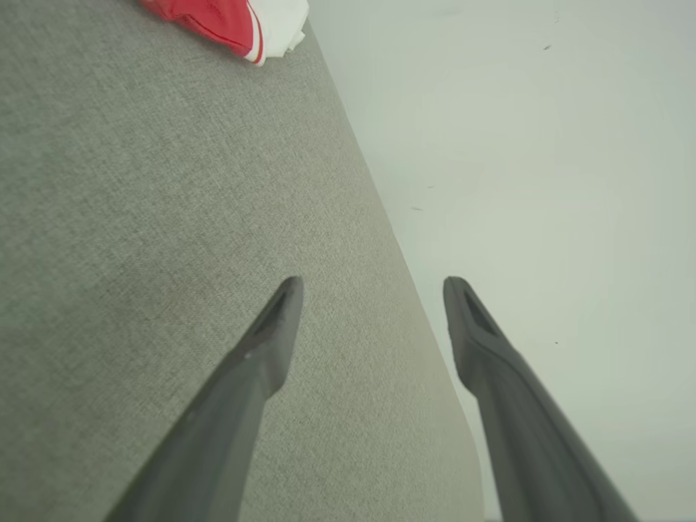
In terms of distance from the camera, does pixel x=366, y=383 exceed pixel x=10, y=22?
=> yes
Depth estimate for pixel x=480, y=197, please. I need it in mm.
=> 566
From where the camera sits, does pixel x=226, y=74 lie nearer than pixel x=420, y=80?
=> yes
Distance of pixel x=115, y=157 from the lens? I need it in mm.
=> 127
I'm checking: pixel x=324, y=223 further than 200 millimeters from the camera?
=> yes
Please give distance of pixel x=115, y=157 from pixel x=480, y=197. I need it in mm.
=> 535
